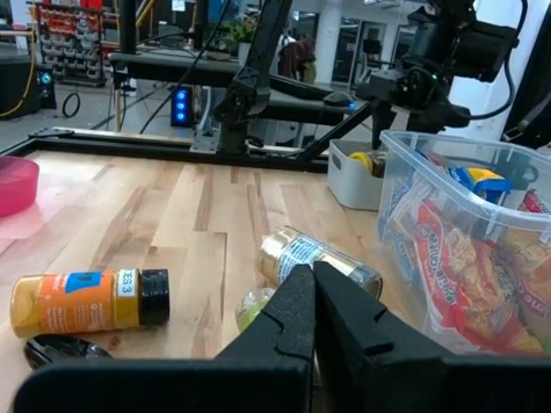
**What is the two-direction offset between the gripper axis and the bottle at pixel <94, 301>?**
left: 14.5cm; down: 10.2cm

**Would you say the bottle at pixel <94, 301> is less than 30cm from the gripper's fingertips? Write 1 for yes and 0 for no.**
1

